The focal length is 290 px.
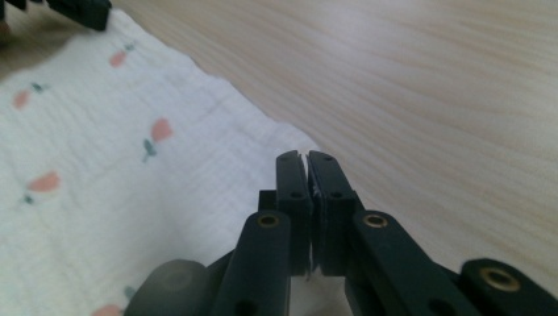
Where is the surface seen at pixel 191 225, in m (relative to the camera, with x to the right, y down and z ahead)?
(-0.041, 0.032, 0.135)

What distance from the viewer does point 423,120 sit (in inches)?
5.77

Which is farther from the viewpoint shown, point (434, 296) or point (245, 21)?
point (245, 21)

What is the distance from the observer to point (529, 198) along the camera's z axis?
0.12 m

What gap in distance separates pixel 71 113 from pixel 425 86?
226mm

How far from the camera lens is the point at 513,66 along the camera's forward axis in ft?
0.51

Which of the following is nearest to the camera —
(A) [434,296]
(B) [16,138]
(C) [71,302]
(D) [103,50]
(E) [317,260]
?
(A) [434,296]

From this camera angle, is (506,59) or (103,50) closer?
(506,59)

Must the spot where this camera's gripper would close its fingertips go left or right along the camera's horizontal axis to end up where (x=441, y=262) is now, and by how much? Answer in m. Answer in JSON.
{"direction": "right", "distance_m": 0.054}

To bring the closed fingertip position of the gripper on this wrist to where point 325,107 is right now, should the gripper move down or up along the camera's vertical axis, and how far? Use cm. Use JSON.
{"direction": "up", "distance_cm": 3.5}

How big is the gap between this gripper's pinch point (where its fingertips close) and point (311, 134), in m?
0.04

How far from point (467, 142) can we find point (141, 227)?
6.39 inches

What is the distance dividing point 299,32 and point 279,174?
0.15 metres

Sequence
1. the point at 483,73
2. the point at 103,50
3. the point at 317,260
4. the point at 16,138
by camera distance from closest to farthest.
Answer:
the point at 317,260 → the point at 483,73 → the point at 16,138 → the point at 103,50

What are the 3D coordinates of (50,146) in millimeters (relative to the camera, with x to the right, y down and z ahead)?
(-144, -7, 179)

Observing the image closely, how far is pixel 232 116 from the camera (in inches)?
6.63

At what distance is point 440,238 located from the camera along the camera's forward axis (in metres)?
0.12

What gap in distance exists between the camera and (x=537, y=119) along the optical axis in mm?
137

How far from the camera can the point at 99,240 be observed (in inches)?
5.43

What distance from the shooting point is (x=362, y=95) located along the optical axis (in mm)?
162

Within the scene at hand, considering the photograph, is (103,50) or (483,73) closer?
(483,73)

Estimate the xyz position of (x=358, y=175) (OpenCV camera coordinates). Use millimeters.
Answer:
(38, 9, 135)

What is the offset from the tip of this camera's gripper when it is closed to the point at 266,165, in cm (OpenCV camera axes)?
(-1.5, -0.3, 3.0)

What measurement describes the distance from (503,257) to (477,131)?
60 mm

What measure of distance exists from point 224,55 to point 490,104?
0.536ft

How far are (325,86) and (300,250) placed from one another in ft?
0.39

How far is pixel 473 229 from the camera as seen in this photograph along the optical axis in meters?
0.12
